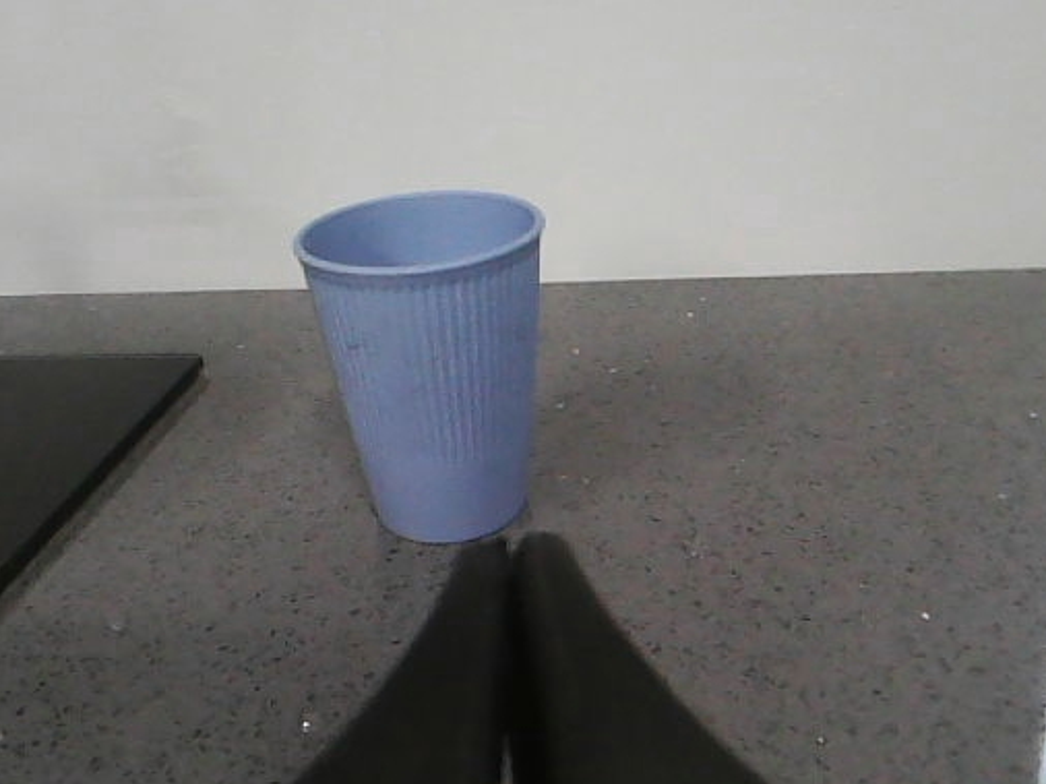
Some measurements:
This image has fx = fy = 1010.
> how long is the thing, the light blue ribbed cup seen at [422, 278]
12.5 centimeters
